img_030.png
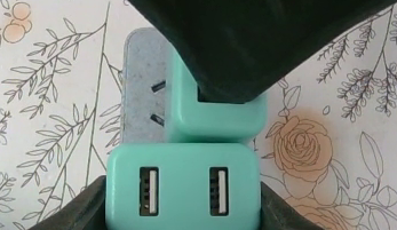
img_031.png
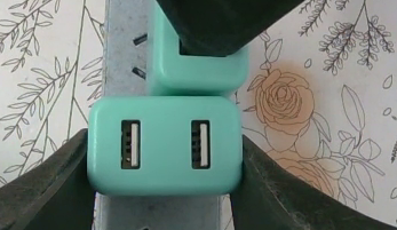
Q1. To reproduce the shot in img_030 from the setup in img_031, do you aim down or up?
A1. up

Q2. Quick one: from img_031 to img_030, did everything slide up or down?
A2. down

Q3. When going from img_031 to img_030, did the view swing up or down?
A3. up

